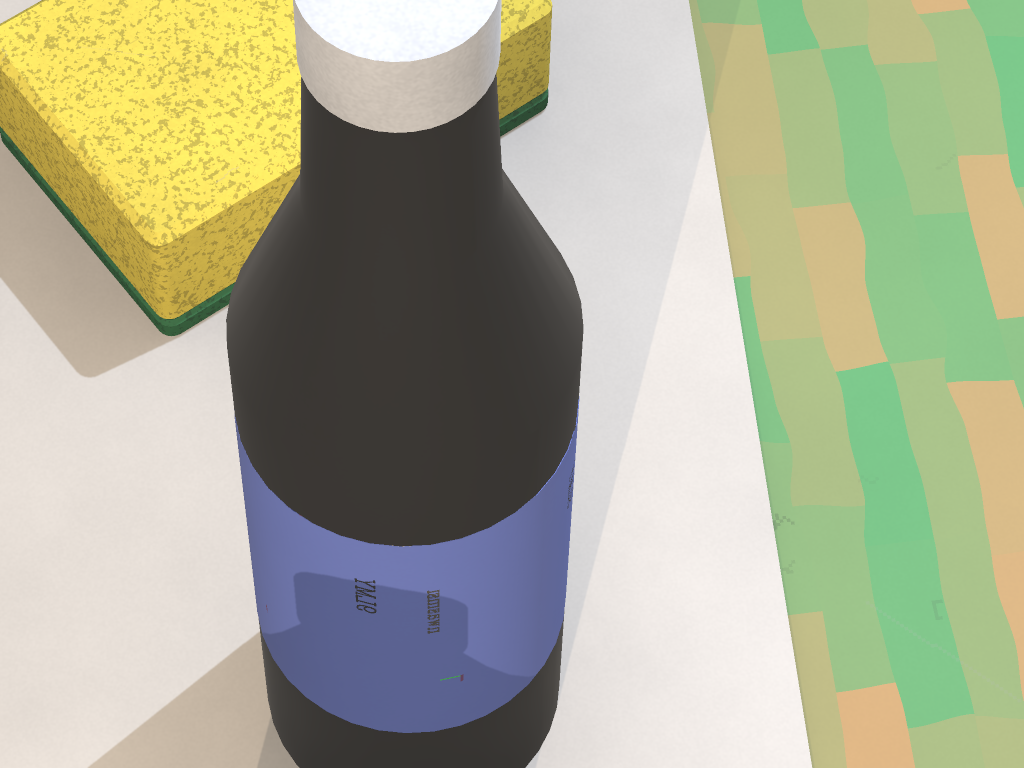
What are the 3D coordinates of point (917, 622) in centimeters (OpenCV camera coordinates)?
(8.5, 5.0, 65.8)

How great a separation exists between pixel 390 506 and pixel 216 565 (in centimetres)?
14.6

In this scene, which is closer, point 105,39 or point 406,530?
point 406,530

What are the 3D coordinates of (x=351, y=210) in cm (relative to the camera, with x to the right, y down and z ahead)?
(-2.4, -2.6, 47.6)

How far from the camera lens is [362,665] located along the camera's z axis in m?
0.575

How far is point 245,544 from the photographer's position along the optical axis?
0.663m

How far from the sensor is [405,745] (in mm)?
603

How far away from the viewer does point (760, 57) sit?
73.3 cm

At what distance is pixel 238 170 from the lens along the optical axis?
2.182 ft

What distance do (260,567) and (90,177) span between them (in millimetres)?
127

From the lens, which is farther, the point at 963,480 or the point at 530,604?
the point at 963,480

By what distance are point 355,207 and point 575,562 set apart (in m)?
0.201

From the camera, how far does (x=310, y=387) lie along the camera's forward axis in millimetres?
507

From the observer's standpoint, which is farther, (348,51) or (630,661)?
(630,661)

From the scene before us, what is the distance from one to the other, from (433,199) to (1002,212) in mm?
269

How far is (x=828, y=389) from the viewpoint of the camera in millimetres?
686

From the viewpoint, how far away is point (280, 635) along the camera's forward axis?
0.589m

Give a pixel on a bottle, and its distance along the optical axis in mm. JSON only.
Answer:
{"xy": [406, 406], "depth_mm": 504}
